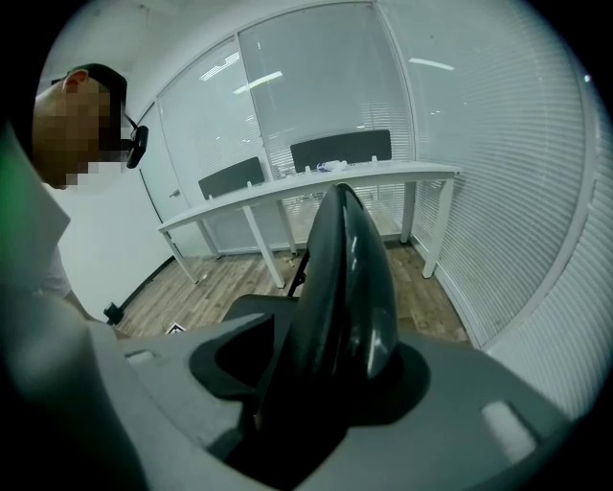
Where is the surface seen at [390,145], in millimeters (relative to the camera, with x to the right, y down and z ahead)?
(649, -781, 888)

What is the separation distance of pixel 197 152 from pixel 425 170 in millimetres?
1919

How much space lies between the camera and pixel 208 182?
1276 millimetres

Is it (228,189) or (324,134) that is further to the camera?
(228,189)

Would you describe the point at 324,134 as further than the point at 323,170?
Yes

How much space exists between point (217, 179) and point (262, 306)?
1370 mm

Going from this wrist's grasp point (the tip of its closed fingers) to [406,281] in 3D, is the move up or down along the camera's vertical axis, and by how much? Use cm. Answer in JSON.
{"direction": "down", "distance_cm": 20.0}

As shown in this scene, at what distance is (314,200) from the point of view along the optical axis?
51.21 inches

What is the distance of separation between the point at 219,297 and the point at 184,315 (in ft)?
1.338

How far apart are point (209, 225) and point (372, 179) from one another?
1.884 meters

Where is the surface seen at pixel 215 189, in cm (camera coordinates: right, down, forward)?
(-96.3, -59.7, 131.1)

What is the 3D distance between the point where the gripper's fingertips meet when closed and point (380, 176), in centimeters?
68.1

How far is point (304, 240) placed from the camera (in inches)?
61.23

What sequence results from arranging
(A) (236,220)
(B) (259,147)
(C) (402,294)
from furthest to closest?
(A) (236,220), (B) (259,147), (C) (402,294)

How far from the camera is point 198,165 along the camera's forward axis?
1.218m

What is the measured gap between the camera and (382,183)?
1.936 feet

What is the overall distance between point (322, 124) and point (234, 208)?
92.5cm

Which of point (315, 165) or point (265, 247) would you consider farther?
point (315, 165)

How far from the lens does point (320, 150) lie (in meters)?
1.011

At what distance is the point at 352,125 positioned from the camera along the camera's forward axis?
0.888 meters

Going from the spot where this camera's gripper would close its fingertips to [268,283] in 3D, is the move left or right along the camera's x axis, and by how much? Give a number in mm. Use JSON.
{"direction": "left", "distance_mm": 324}

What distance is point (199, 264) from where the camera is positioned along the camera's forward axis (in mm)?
1791

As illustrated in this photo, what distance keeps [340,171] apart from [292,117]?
28.50 inches

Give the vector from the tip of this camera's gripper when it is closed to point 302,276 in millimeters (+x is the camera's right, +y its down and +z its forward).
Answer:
(-8, 52, 378)

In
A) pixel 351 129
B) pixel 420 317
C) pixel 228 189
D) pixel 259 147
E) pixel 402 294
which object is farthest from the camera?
pixel 228 189

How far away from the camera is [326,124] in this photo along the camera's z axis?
3.012 feet

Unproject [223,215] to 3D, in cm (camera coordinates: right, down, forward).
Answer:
(-97.0, -36.0, 153.3)
